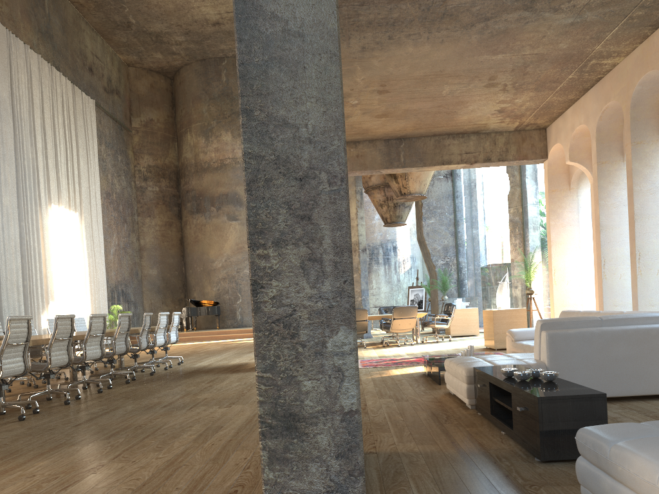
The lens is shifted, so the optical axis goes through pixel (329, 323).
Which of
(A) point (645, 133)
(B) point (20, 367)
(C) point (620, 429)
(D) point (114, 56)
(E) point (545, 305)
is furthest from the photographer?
(E) point (545, 305)

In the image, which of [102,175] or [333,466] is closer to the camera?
[333,466]

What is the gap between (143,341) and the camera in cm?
931

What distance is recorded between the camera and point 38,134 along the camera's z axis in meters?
16.0

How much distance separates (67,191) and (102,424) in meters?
14.8

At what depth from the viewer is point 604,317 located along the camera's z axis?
483 cm

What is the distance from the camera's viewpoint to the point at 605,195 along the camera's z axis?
26.5 feet

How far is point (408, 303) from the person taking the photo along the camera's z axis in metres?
19.6

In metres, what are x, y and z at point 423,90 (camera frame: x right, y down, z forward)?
(1.30, -3.22, 7.81)

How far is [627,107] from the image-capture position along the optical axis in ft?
23.4

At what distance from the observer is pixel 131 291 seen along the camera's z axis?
2272cm

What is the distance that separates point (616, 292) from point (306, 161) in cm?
709

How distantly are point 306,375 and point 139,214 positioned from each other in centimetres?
2342

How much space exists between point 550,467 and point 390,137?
26.3ft

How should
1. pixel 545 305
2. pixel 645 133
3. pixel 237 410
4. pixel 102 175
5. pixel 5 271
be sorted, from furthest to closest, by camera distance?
pixel 545 305 > pixel 102 175 > pixel 5 271 > pixel 645 133 > pixel 237 410

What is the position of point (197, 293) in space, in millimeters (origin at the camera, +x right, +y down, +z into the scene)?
(-5652, -1281, 24287)

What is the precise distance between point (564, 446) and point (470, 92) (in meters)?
6.33

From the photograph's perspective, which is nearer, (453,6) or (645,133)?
(453,6)

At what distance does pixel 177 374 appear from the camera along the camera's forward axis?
29.8 ft

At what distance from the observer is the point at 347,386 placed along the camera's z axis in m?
2.43

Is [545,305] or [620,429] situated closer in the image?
[620,429]

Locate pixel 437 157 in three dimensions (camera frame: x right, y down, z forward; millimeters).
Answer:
(1914, -2934, 9981)

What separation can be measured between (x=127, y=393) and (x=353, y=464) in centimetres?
530
